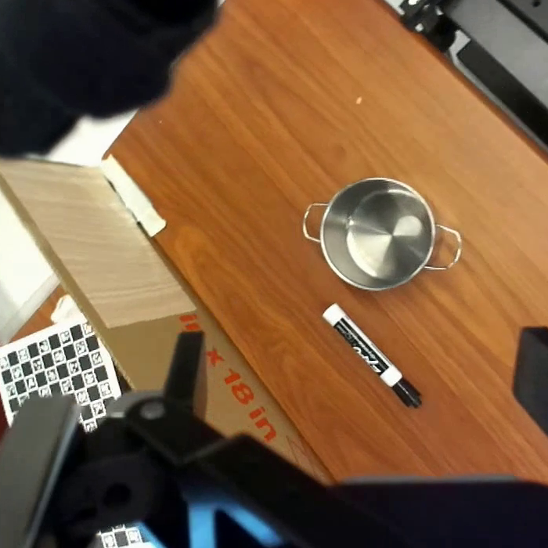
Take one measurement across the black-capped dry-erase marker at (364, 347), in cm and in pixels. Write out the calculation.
True size ≈ 12.7 cm
Edge pixels: (327, 308), (419, 406)
Size in the image = √((419 - 327)² + (406 - 308)²) = 134 px
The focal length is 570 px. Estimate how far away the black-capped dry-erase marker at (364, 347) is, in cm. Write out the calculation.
Distance = focal length · true size / size in the image = 570 · 12.7 / 134 = 54.0 cm
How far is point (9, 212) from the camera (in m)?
1.985
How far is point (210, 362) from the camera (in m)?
0.595
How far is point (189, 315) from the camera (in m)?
0.636
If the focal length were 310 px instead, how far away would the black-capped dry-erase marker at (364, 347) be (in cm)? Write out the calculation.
Distance = focal length · true size / size in the image = 310 · 12.7 / 134 = 29.4 cm
